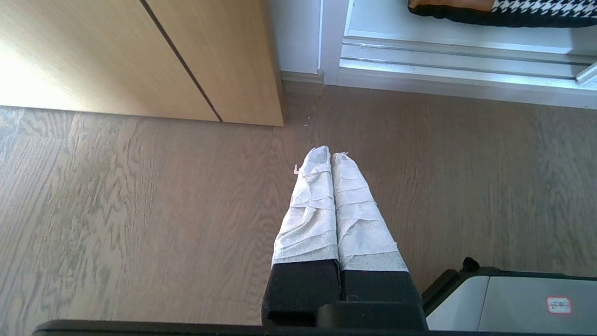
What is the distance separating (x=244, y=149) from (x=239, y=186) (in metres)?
0.101

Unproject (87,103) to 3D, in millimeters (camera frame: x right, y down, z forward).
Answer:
(-522, -175, 745)

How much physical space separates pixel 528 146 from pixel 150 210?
979 mm

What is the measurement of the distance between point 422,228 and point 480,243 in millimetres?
139

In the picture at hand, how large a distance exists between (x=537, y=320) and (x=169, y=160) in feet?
2.619

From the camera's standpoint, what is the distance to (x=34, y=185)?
2.513ft

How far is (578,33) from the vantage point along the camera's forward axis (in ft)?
2.432

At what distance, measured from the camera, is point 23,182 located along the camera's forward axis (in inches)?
30.23

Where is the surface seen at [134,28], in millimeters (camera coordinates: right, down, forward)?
(-251, -222, 460)

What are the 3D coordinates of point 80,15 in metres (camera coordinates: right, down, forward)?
(-0.322, -0.235, 0.443)

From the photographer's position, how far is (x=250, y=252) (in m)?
0.721

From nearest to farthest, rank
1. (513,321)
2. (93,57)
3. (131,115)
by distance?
(513,321) < (93,57) < (131,115)

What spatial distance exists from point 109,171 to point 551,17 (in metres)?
1.114

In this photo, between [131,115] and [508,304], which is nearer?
[508,304]

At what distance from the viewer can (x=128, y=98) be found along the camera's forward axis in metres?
0.696

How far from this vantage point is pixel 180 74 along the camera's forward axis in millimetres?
579

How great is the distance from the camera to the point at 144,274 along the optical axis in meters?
0.711

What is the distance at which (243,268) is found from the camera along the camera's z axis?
71.3 centimetres

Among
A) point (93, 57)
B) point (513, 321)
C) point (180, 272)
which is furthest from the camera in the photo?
point (180, 272)

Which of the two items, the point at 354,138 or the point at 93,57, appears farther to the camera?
the point at 354,138

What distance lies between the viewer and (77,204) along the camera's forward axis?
0.755 metres

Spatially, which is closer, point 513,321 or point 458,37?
point 513,321

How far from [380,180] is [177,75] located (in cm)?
51.8
